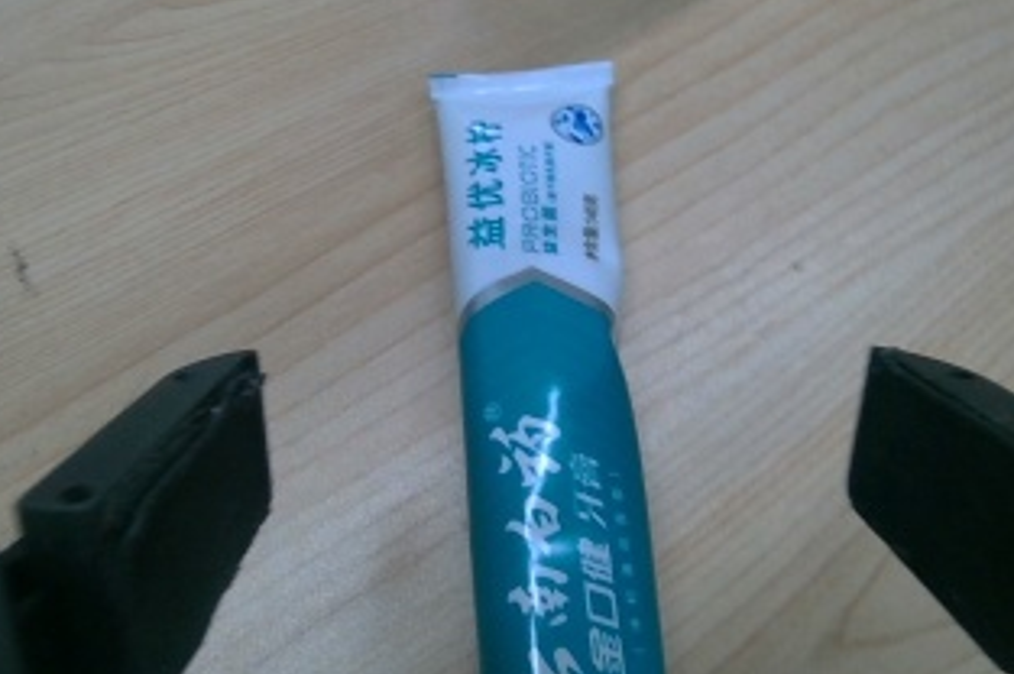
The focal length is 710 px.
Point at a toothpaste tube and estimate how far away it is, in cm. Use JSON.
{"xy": [565, 604], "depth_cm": 11.6}
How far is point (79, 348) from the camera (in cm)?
16.8
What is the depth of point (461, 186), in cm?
15.9
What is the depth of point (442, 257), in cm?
17.1
